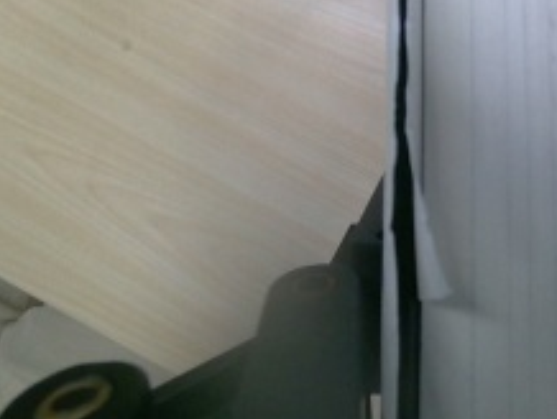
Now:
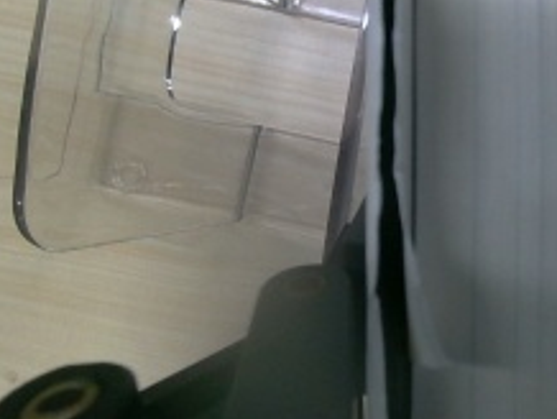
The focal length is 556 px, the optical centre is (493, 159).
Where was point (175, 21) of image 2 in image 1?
out of view
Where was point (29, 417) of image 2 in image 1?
on the gripper
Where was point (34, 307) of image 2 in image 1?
out of view
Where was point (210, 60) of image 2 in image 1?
out of view
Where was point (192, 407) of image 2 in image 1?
on the gripper
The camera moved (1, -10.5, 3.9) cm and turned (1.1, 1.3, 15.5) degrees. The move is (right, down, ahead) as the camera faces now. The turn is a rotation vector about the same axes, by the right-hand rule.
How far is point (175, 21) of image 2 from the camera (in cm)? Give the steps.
Match in image 1: out of view, so can't triangulate
Depth ≈ 26.3 cm
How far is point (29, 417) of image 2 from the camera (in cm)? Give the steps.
Match in image 1: it moves with the camera, so can't triangulate
Depth ≈ 5.6 cm
